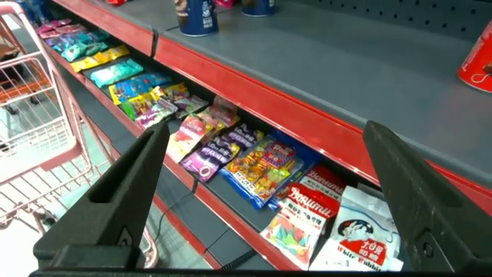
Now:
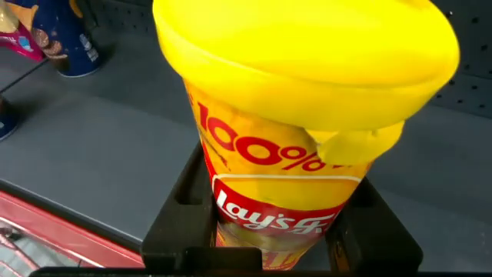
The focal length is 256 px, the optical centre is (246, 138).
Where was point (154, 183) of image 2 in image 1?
[316, 68]
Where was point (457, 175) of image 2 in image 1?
out of view
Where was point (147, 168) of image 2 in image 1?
[309, 61]
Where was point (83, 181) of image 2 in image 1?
[263, 58]
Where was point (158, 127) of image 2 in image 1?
[316, 45]
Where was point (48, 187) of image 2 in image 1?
[239, 56]
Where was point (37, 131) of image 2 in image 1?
[229, 34]
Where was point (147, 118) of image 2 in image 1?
[307, 40]
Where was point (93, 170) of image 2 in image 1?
[269, 55]
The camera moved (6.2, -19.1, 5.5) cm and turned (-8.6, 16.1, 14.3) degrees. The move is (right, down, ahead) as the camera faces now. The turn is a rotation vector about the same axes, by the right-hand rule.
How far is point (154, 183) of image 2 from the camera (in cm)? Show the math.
Match in image 1: (316, 68)
Lens distortion: small
Corrected for the turn = (316, 68) rotated by (8.6, -16.1, -14.3) degrees = (220, 20)
Parallax in y = 20 − 183 = -163 px
Pixels from centre = 20 − 138 = -118 px
Depth = (focal length × move down − pixels from centre × move ahead) / parallax = (256 × (-19.1) − (-118) × 5.5) / (-163) = (-4889.6 − (-649)) / (-163) = -4240.6 / (-163) = 26.0 cm
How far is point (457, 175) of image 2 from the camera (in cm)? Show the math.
Match in image 1: out of view, so can't triangulate
Depth by eye ≈ 28.5 cm
